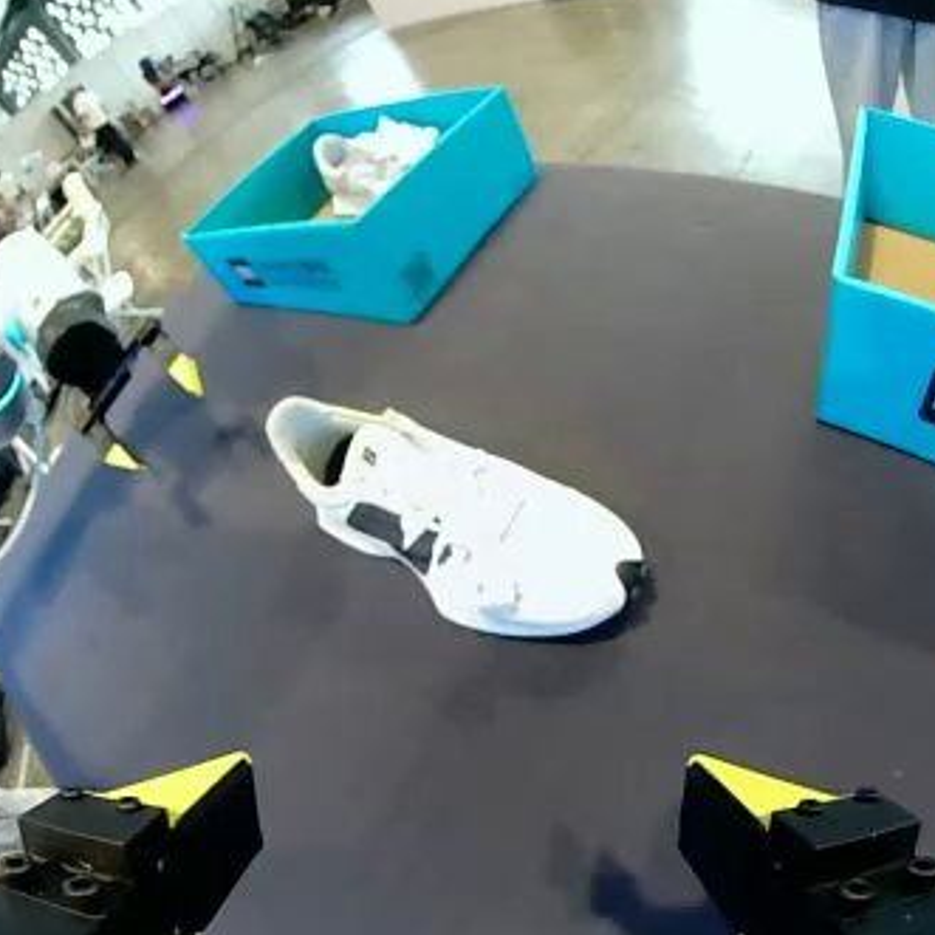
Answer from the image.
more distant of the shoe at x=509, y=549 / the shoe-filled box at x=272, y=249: the shoe-filled box
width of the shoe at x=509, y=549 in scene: 9.7 cm
